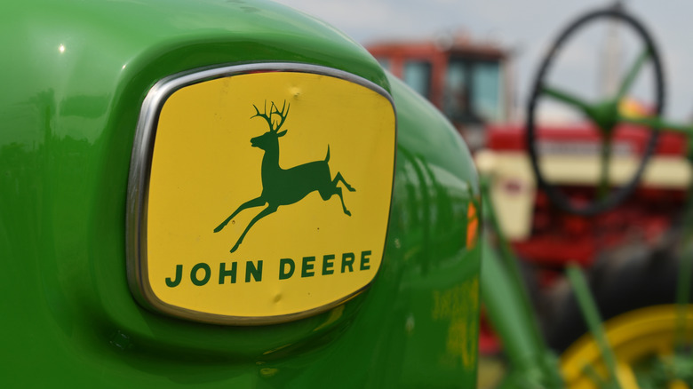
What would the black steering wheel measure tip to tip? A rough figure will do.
about 0.5 m

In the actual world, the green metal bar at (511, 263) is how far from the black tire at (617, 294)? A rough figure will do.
about 1.1 m

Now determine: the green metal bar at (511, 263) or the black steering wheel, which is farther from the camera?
the black steering wheel

